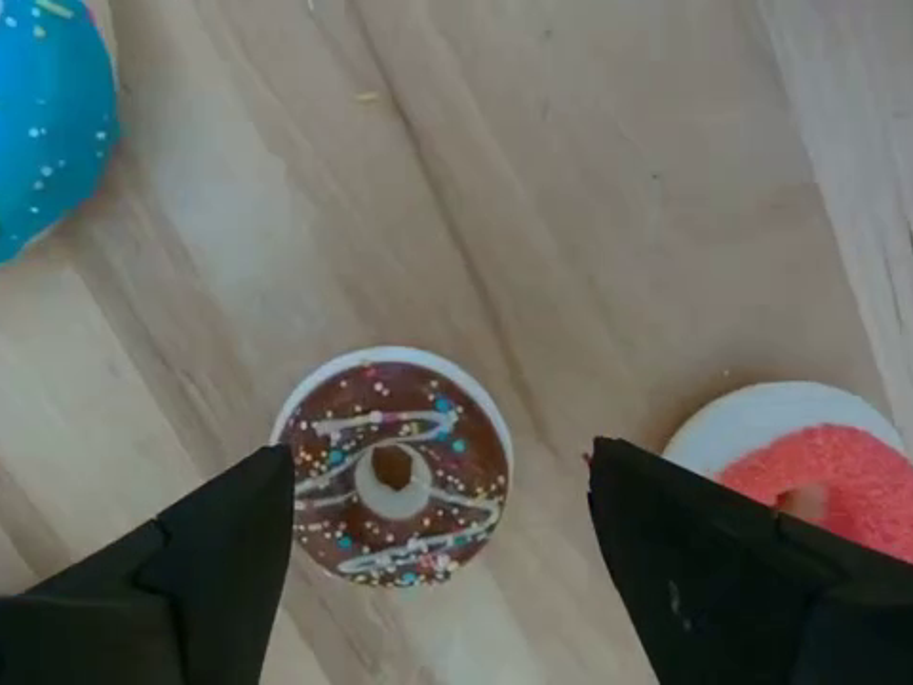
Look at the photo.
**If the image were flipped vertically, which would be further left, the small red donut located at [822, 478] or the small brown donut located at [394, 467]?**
The small brown donut

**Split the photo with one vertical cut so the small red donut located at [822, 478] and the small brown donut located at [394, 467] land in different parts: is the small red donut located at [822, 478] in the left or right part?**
Right

